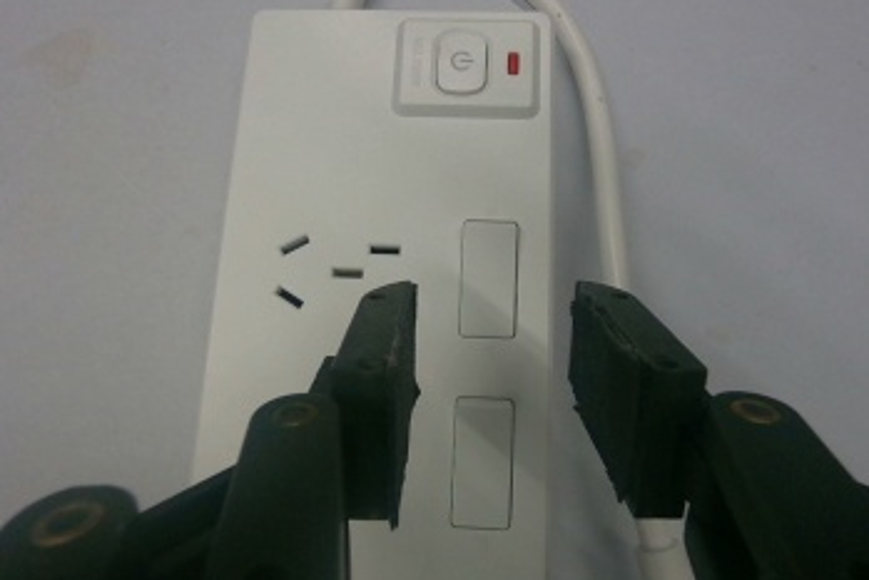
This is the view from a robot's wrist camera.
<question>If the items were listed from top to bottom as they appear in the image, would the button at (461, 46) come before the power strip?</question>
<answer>yes</answer>
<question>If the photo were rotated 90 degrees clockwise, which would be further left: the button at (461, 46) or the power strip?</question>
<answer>the power strip</answer>
